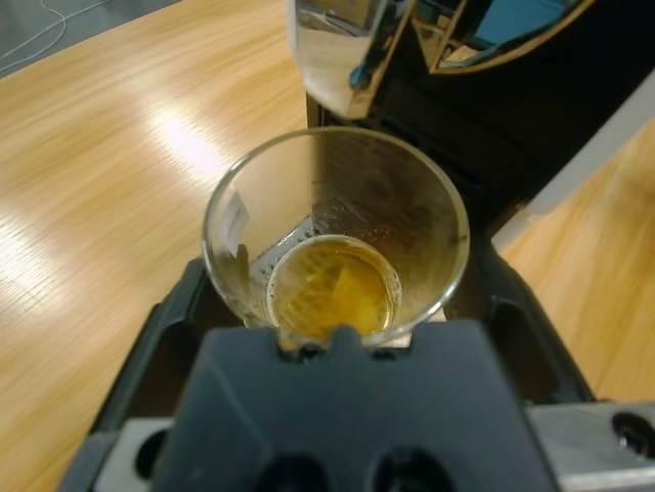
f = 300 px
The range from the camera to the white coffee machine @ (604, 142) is 6.5 centimetres.
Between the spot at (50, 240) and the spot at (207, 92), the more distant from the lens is the spot at (207, 92).
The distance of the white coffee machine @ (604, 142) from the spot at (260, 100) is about 26.1 centimetres.
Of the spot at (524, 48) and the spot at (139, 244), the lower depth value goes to the spot at (524, 48).
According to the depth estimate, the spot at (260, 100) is 26.4 centimetres from the camera.
